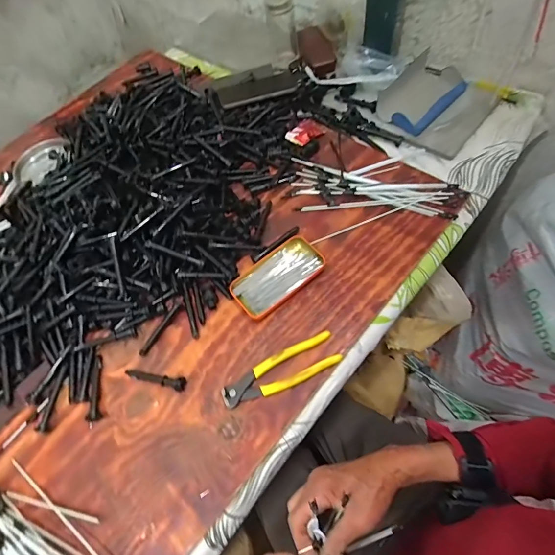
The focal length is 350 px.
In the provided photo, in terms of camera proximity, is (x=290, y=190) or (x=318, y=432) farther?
(x=318, y=432)

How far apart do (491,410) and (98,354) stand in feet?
2.832

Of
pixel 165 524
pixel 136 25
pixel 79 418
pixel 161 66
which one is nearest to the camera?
pixel 165 524

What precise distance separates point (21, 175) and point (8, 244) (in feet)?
0.706

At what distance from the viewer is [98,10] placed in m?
1.432

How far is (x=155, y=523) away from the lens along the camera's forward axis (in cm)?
42.8

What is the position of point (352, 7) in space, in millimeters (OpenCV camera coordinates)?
(152, -547, 716)

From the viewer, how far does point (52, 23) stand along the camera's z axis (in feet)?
4.792

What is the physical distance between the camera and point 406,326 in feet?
2.160

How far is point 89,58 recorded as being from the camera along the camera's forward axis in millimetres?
1583

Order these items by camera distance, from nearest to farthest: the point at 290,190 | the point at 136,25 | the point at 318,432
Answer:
the point at 290,190
the point at 318,432
the point at 136,25

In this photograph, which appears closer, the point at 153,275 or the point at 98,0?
the point at 153,275

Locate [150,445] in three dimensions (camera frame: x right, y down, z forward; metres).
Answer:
(-0.168, 0.221, 0.466)

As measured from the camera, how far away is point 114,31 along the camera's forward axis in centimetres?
149.7

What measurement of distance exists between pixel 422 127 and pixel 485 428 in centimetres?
51.6

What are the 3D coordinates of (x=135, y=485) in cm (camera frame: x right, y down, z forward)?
(-18.0, 26.4, 44.8)

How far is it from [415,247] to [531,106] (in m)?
0.382

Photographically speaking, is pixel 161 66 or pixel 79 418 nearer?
pixel 79 418

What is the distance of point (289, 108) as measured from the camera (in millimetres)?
734

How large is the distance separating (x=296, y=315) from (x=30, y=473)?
1.362 feet

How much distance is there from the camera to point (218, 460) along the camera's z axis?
45.1 cm

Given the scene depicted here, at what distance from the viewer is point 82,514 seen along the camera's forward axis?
436 millimetres

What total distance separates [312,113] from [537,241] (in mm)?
494
